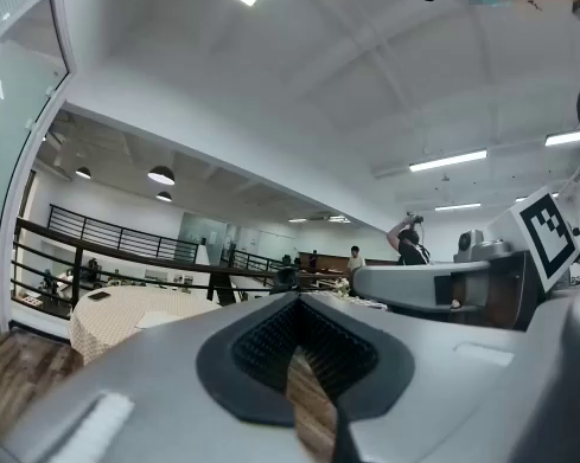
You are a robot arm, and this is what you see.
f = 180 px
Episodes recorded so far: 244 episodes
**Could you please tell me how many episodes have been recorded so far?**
244 episodes

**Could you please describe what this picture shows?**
A wide-angle view over a grey gripper with black fingertips shows a large indoor space with a white ceiling, dark railings, a round table with a patterned cloth, and a few people in the background.

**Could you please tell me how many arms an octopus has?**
An octopus has eight arms.

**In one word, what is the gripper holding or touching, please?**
Nothing

**I wonder if point (x=210, y=177) is further away from the camera than point (x=236, y=153). Reply YES or NO.**
YES.

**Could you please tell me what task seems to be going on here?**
No clear task can be made out, as the gripper does not appear to be handling anything.

**More than 0.7 meters between the camera and the white ceiling at (x=190, y=62)? Reply YES or NO.**
YES.

